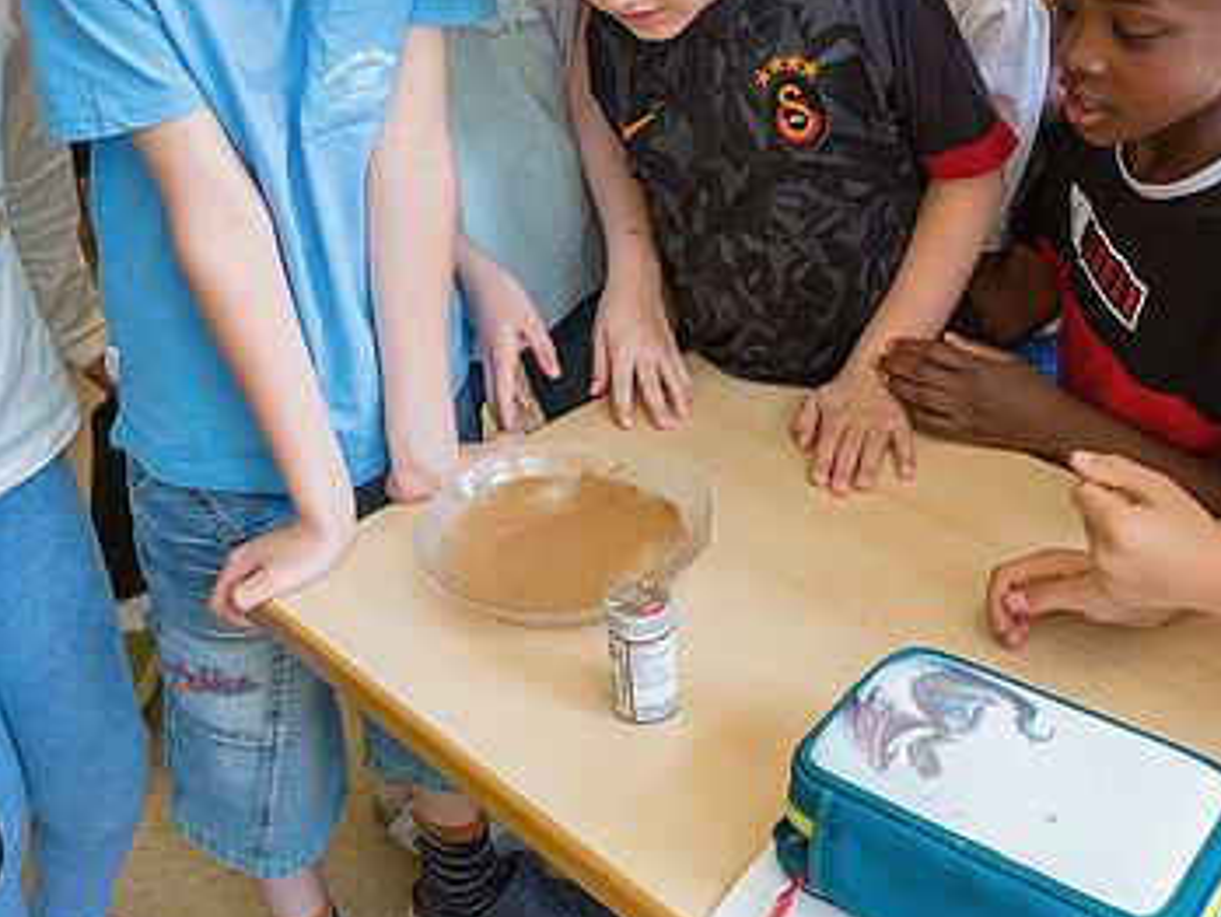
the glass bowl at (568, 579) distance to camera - 118.3 cm.
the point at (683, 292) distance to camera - 145.7 cm.
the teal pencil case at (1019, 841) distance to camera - 85.3 cm.
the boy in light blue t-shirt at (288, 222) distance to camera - 130.3 cm.
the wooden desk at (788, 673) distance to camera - 107.5 cm.
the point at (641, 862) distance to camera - 95.5 cm.
